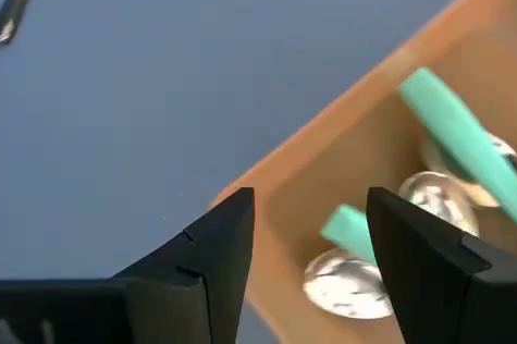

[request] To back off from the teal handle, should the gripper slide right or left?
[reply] Left.
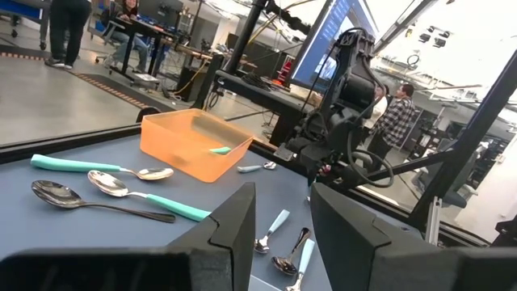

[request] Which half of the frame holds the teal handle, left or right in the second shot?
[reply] Left.
